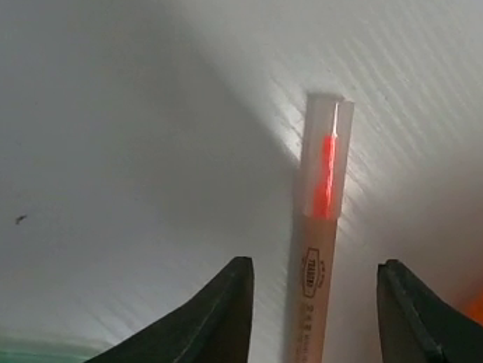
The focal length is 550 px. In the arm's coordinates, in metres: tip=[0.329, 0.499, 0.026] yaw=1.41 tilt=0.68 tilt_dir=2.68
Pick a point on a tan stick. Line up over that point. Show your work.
Tan stick: at (317, 264)
Going straight down, the gripper lands at: (286, 224)
Error right in the image ≈ 0.010 m
Error up in the image ≈ -0.014 m
Image right, in the arm's axes = (cos(yaw), sin(yaw)) = (cos(1.41), sin(1.41)) = (0.160, 0.987)
Image up, in the arm's axes = (-sin(yaw), cos(yaw)) = (-0.987, 0.160)
Move = error right × image right + error up × image up = 0.010 × (0.160, 0.987) + (-0.014) × (-0.987, 0.160) = (0.015, 0.008) m
Goal = tip + move = (0.329, 0.499) + (0.015, 0.008) = (0.344, 0.507) m
Distance to move = √(0.015² + 0.008²) = 0.017 m
Lined up before the move (within 0.02 m)? 0.017 < 0.02, so yes
